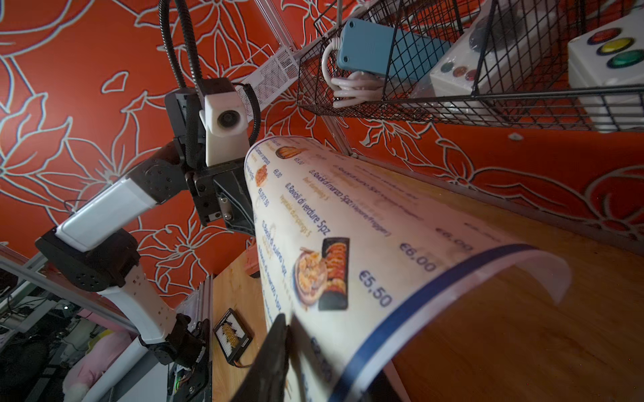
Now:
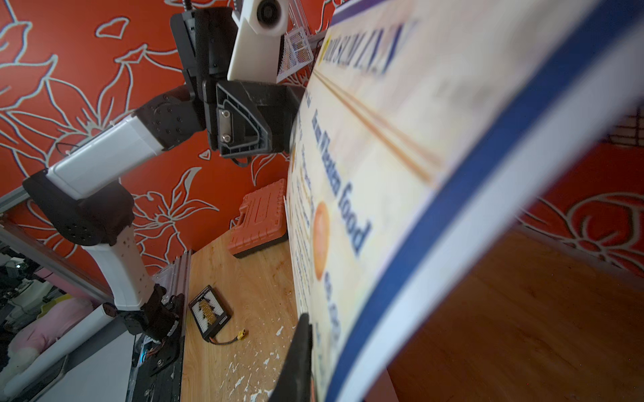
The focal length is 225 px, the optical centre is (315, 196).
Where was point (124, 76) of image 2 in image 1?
[130, 123]
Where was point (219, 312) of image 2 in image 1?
[241, 334]
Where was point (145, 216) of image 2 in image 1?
[166, 248]
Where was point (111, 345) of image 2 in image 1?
[149, 375]
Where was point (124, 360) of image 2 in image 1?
[161, 388]
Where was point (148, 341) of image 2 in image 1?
[180, 369]
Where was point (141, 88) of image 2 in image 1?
[146, 131]
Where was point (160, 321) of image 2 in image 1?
[188, 349]
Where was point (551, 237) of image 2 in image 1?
[572, 220]
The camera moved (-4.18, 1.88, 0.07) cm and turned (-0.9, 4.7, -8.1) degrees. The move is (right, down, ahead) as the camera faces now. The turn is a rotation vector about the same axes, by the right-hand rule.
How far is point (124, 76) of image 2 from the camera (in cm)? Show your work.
Match in image 1: (130, 123)
Lens distortion: small, but non-square pixels can throw off triangulation
Depth ~ 62.3 cm
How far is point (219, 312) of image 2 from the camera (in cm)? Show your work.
Match in image 1: (241, 334)
Lens distortion: small, but non-square pixels can throw off triangulation
Depth ~ 56.1 cm
